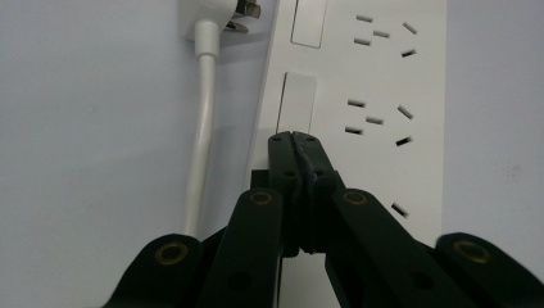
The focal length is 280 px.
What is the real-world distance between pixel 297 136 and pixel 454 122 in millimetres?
110

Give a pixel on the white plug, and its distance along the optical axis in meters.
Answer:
[212,16], 0.121 meters

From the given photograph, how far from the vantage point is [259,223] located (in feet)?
0.213

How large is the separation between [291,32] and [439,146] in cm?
8.5

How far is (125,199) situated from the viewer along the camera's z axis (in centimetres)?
12.8

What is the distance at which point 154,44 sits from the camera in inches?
5.68

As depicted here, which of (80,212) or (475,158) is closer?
(80,212)

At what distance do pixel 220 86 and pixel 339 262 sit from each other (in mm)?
105

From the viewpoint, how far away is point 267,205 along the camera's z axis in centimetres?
7.1

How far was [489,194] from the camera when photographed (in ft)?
0.496

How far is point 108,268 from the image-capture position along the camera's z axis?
122 mm

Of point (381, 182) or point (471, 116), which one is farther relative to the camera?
point (471, 116)

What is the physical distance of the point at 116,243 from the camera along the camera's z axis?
124 mm

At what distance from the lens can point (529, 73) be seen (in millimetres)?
170

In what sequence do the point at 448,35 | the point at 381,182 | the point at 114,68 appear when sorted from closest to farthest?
the point at 381,182 → the point at 114,68 → the point at 448,35

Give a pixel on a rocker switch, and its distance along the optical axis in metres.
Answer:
(297, 103), 0.121 metres

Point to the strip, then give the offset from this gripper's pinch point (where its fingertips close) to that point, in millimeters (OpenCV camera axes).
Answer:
[385, 161], offset (39, -3, 9)

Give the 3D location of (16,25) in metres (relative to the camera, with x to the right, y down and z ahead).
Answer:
(-0.127, -0.064, 0.138)

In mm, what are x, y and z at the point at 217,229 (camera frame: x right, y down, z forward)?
(-25, 35, 130)
